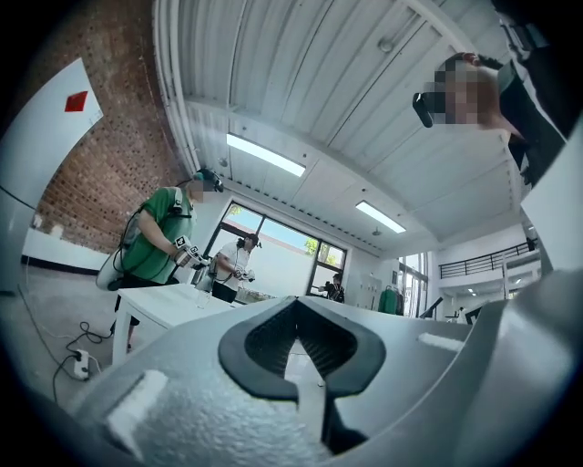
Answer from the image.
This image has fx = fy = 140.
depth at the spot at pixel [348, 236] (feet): 12.0
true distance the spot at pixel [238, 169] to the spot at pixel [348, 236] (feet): 10.5
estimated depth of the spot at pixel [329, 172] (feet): 6.8
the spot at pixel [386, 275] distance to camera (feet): 12.6
